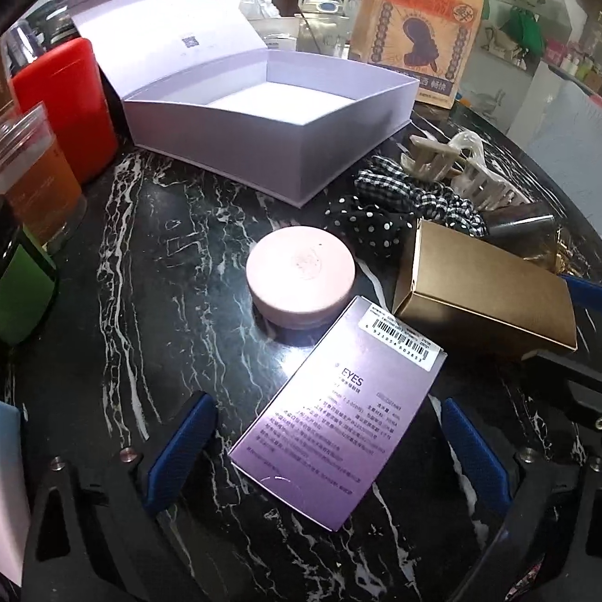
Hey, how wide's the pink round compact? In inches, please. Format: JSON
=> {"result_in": 1.9}
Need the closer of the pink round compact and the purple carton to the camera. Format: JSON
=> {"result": "purple carton"}
